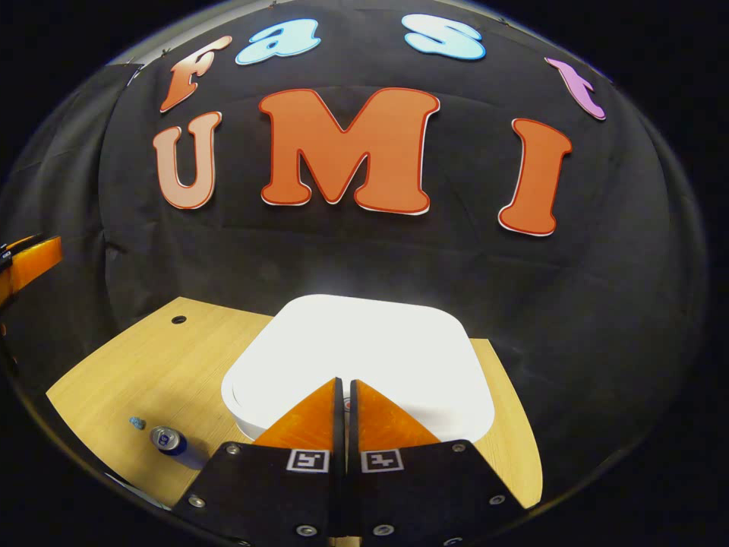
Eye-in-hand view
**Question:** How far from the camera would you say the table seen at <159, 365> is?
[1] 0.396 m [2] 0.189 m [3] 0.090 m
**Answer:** [1]

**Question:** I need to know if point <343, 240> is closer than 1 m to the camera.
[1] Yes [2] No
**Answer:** [1]

